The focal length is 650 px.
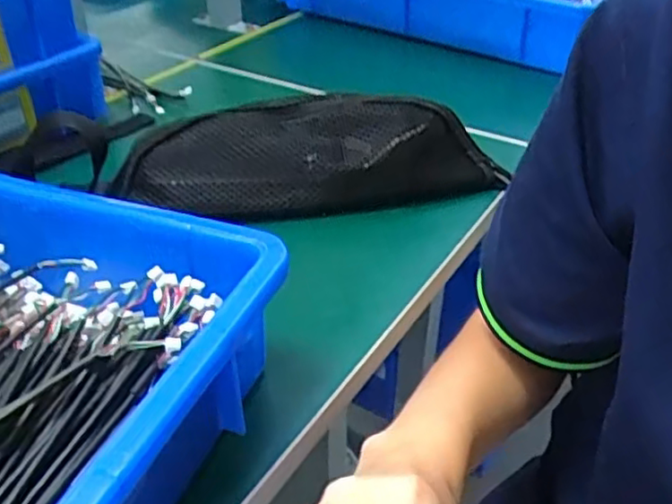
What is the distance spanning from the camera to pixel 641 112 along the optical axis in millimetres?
251

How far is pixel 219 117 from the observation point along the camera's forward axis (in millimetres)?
466

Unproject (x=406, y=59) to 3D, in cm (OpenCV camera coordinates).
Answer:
(8.1, -22.2, 74.9)

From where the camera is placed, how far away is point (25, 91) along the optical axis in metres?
0.544

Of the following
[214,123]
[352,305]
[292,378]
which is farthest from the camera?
[214,123]

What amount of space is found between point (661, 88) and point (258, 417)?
0.750 ft

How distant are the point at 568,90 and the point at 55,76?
1.431 feet

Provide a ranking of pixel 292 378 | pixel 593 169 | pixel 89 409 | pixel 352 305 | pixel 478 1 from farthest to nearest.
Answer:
pixel 478 1 > pixel 352 305 > pixel 292 378 > pixel 593 169 > pixel 89 409

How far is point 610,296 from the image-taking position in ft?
0.980

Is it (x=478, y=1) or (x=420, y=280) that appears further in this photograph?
(x=478, y=1)

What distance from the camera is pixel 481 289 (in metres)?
0.372

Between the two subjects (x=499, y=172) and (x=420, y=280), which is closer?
(x=420, y=280)

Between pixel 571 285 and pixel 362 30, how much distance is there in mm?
573

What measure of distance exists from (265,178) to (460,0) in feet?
1.271

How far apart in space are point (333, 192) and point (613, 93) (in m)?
0.230

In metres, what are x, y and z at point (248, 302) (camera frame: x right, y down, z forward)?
(-0.038, 0.022, 0.281)

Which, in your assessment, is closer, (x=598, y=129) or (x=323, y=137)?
(x=598, y=129)

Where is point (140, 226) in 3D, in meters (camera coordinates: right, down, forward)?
(-0.102, -0.013, 0.338)

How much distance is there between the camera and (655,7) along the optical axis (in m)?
0.241

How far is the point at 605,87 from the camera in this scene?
263 mm

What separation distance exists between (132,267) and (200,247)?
0.150ft

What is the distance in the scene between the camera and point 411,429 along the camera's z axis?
0.296 m

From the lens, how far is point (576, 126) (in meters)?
0.283
